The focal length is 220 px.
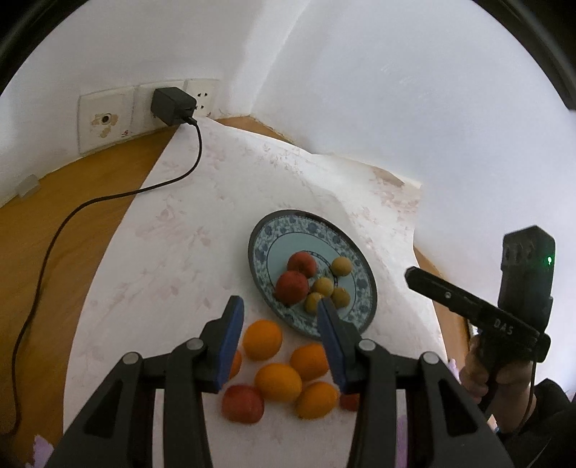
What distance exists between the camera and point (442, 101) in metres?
0.27

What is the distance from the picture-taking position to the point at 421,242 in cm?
45.6

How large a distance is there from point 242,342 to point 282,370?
40 mm

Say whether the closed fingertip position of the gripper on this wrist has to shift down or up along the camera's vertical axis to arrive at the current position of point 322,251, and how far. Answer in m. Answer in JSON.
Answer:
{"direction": "up", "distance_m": 0.026}

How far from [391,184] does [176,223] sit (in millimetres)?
426

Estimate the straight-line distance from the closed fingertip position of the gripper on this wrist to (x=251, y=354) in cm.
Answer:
6.6

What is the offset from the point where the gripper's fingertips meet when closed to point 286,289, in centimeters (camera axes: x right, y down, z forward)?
(0.6, 0.5, 6.9)

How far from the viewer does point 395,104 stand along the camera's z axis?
333mm

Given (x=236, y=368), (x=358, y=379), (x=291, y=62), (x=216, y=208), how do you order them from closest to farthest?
(x=358, y=379) < (x=236, y=368) < (x=216, y=208) < (x=291, y=62)

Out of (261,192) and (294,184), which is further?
(294,184)

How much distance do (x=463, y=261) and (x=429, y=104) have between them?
37.6cm

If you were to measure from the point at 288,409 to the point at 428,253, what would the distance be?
0.49 m

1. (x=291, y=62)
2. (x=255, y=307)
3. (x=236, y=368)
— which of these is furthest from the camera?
(x=291, y=62)

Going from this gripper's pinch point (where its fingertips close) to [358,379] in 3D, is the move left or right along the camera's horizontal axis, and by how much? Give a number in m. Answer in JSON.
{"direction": "right", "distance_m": 0.028}

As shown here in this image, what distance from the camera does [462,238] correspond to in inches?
15.30

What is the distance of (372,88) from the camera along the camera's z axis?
335 mm

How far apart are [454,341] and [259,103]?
0.71 m

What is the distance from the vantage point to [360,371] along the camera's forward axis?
2.60 inches

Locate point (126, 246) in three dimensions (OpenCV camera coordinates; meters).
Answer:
(-0.149, 0.001, 0.177)

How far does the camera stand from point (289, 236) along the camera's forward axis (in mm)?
278

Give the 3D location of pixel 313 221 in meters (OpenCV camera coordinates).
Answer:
(0.047, -0.033, 0.305)

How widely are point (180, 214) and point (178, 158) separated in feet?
0.33

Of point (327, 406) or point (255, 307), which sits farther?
point (255, 307)

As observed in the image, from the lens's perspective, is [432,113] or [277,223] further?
[432,113]

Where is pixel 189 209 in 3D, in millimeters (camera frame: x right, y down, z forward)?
(-105, -42, 239)

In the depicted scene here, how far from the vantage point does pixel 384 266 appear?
347 mm

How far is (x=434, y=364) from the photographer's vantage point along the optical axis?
58 mm
